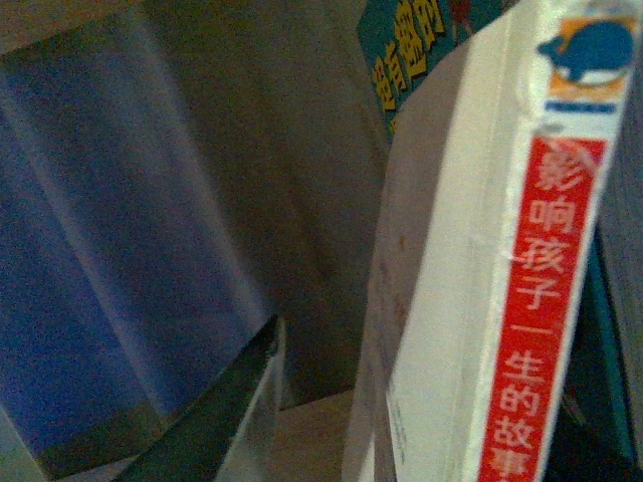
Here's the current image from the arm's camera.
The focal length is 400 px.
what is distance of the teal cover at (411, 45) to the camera 16.2 centimetres
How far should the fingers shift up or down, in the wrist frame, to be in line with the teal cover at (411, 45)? 5.9 centimetres up
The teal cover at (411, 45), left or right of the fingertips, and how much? 2.8 centimetres to the right
